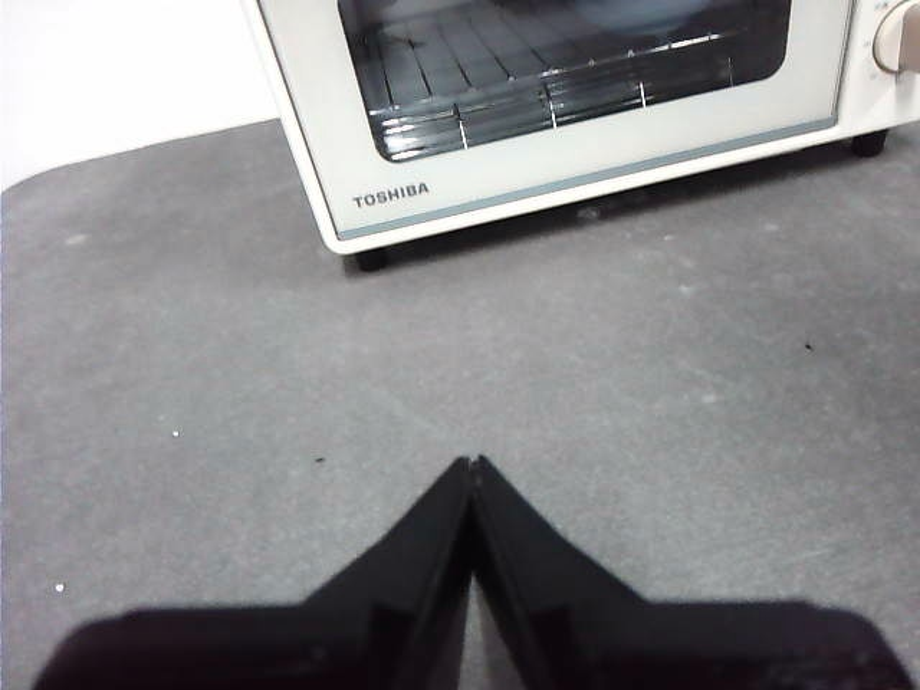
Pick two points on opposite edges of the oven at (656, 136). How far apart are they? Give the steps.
Real span ≈ 35.3 cm
Endpoints: (286, 136), (886, 136)
Span in the image = 886 - 286 = 600 px
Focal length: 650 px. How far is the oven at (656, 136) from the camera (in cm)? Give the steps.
Depth = focal length * real span / span in the image = 650 * 35.3 / 600 = 38.2 cm
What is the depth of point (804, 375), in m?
0.275
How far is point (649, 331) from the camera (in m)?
0.315
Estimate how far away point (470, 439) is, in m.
0.279
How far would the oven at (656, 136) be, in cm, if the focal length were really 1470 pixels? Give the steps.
Depth = focal length * real span / span in the image = 1470 * 35.3 / 600 = 86.5 cm
